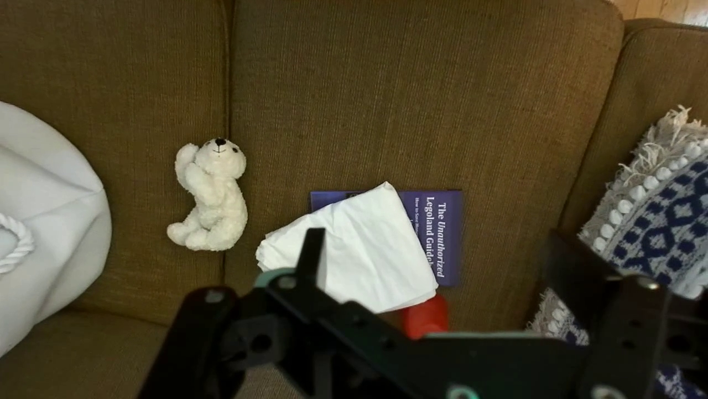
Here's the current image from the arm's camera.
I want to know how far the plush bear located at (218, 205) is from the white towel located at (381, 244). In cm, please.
25.1
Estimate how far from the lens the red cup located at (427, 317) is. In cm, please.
62.3
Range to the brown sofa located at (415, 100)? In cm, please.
57.2
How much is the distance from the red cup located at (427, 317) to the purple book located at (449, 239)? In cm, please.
12.5
